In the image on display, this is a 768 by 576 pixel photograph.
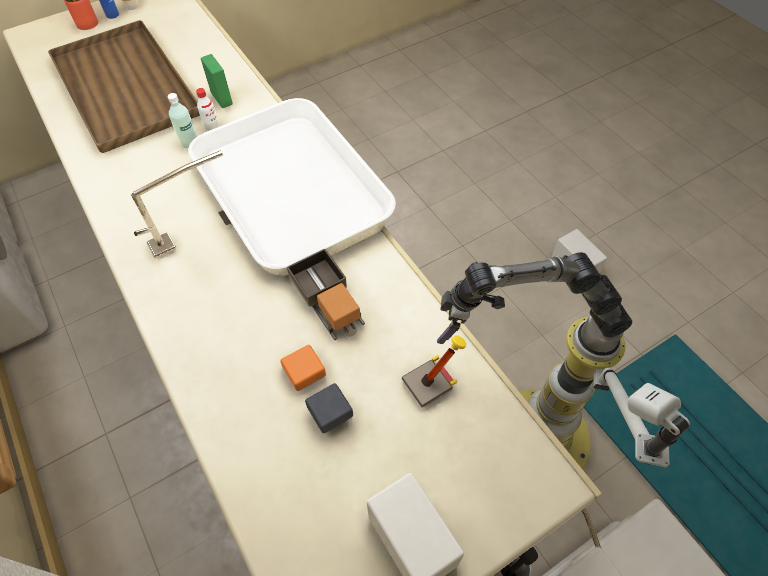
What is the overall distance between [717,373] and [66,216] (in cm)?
341.4

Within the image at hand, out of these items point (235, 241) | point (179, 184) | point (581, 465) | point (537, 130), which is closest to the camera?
point (235, 241)

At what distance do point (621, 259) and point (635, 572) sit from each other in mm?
1602

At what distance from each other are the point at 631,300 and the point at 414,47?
2.304 meters

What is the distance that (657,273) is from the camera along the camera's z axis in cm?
303.3

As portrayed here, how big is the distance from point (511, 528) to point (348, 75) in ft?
10.513

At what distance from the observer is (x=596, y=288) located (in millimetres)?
1461

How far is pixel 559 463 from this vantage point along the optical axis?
1601 millimetres

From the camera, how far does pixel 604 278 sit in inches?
60.80

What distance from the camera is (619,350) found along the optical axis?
5.939 ft

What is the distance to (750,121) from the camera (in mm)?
3653

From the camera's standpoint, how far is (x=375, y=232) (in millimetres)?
2033

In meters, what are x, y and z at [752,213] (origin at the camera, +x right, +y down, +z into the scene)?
(2.008, -0.406, 3.247)

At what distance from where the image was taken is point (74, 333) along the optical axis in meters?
2.874

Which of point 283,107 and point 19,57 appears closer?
point 283,107

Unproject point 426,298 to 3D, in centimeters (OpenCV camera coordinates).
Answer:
(13.5, 3.3, 189.6)

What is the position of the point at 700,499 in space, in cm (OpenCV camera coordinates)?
(127.5, 85.2, 240.1)

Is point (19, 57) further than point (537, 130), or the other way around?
point (537, 130)

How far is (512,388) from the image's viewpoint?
5.651 ft

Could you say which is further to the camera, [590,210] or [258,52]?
[258,52]

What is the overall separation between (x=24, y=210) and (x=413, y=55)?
2.589 meters

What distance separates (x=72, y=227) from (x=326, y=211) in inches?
74.17

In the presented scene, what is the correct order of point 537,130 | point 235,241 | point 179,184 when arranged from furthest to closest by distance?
1. point 537,130
2. point 179,184
3. point 235,241
